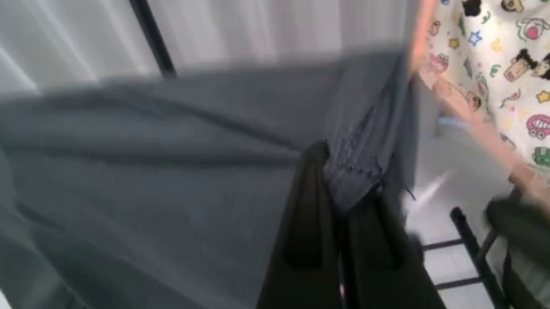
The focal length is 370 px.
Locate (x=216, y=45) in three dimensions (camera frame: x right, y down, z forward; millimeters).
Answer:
(-193, -362, 1252)

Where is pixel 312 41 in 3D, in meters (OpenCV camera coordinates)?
(0.130, -0.388, 1.280)

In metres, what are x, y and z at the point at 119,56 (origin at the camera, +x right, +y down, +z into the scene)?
(-0.522, -0.329, 1.282)

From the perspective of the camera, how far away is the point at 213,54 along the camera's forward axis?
1.278 metres

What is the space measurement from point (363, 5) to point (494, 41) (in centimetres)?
59.8

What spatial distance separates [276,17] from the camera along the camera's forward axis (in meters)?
1.184

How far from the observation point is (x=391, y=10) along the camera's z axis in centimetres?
117.7

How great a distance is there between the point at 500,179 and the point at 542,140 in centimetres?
77.6

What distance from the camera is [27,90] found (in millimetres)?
1304

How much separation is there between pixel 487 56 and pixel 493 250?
2.607 ft

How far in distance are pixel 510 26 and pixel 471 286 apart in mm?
883

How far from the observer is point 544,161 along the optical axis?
0.693 m

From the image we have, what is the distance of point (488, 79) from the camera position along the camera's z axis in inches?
27.03

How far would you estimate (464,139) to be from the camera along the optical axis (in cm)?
150.6

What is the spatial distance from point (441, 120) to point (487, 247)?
61.8cm

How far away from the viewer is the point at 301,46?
1290mm

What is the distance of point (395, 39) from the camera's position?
4.109 feet

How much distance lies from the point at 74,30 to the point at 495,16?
1.159m
